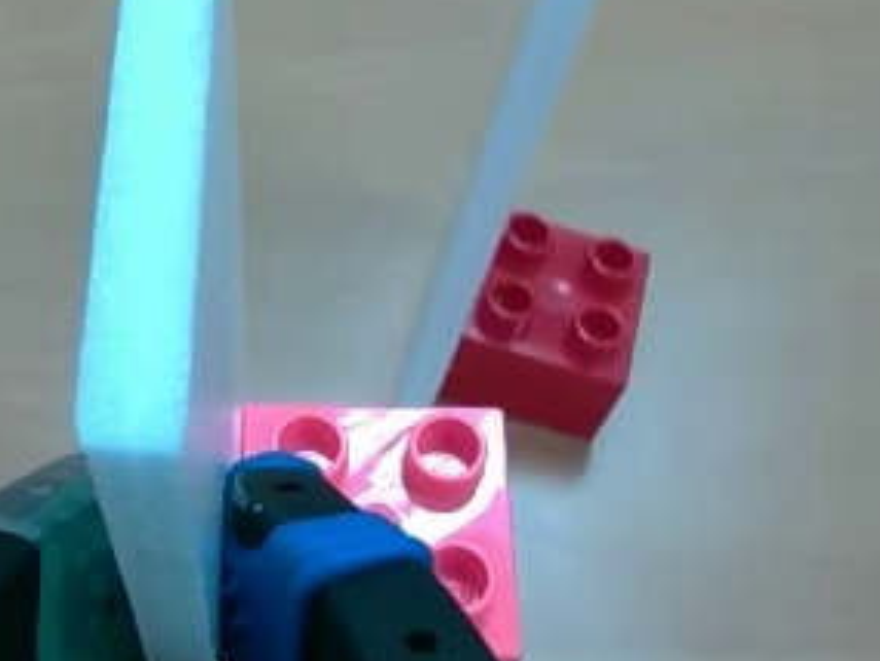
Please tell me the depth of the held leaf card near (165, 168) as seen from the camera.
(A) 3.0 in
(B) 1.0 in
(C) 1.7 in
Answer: (A)
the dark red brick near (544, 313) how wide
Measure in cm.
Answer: 2.9 cm
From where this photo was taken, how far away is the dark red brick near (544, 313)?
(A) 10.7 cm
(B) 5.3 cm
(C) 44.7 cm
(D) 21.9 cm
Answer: (D)
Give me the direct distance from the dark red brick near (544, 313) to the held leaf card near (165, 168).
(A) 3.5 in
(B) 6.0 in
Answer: (B)
